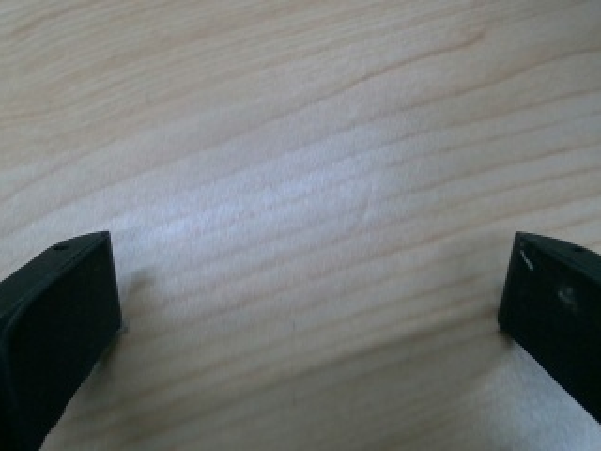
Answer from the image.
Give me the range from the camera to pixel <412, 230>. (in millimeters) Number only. 107
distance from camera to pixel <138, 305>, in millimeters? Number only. 96
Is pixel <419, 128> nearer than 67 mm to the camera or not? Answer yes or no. No.
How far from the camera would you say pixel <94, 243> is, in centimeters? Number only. 7.5
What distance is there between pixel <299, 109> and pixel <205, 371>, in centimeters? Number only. 7.4
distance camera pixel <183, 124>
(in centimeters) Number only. 11.3
